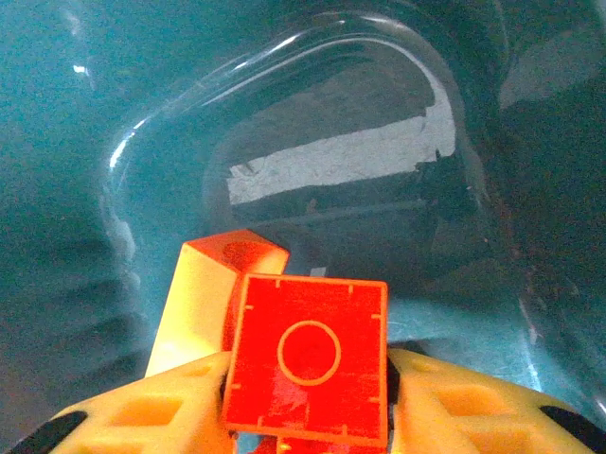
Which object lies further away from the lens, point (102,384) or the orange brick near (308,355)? Looks like point (102,384).
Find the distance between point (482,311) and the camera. It's about 10.2 cm away.
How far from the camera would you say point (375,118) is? Estimated at 10.7 cm.
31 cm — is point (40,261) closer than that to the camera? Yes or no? yes
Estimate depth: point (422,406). Somewhere near 6.3 cm.
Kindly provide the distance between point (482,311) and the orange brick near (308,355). I'd say 5.5 cm.
